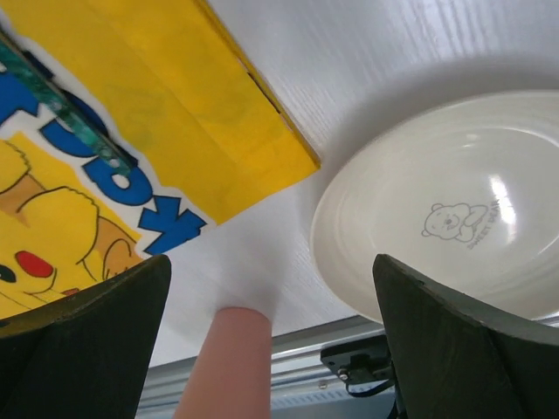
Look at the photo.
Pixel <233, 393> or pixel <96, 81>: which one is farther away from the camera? Pixel <233, 393>.
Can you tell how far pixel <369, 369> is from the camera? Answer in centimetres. 37.0 cm.
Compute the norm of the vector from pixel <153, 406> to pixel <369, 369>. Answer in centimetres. 37.0 cm.
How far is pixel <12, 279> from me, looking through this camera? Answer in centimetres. 33.9 cm.
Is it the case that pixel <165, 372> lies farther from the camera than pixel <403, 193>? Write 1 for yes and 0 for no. 1
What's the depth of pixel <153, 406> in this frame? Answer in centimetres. 54.0 cm.
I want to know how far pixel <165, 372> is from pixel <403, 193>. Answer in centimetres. 41.1 cm.
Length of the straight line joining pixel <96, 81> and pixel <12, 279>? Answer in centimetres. 26.2 cm.
